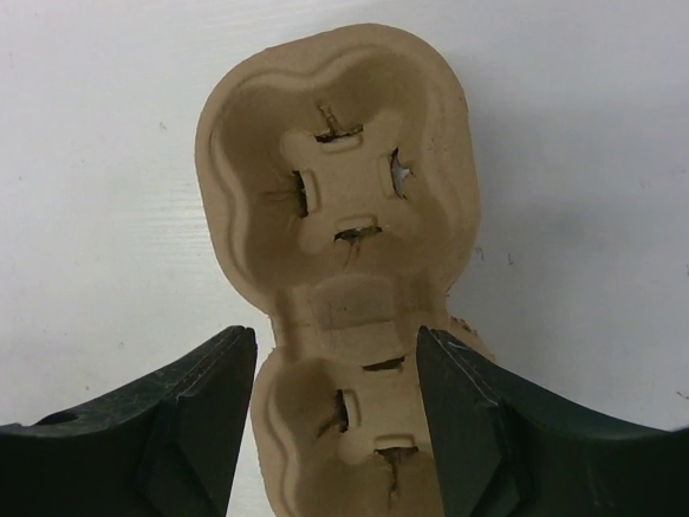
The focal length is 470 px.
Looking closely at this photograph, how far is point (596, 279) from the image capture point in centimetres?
23.1

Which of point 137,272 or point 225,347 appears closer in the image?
point 225,347

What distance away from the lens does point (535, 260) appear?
235mm

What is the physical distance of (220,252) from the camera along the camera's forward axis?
0.19 metres

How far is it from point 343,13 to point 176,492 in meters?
0.23

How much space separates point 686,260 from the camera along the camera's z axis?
0.734ft

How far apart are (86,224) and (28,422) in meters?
0.14

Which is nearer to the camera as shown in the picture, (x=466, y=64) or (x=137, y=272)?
(x=466, y=64)

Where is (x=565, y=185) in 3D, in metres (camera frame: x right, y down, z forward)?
(0.108, -0.036, 0.229)

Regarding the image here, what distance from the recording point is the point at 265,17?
0.804 feet

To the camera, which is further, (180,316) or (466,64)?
(180,316)

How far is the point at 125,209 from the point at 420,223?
0.18 m

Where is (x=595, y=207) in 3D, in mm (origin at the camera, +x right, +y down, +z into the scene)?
(122, -25, 228)

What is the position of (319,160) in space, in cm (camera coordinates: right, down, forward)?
(-1.2, -4.5, 21.5)

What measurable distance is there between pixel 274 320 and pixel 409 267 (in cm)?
6.0

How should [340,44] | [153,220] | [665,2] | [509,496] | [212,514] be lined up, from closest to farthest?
[509,496], [212,514], [340,44], [665,2], [153,220]

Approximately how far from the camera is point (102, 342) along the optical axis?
0.932ft

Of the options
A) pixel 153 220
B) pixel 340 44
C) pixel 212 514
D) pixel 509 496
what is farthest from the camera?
pixel 153 220

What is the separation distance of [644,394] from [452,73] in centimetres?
18.7

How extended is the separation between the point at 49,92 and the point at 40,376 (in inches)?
7.01

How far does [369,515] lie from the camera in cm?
20.7

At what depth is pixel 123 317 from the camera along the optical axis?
280mm

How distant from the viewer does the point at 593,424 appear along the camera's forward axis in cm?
7.3
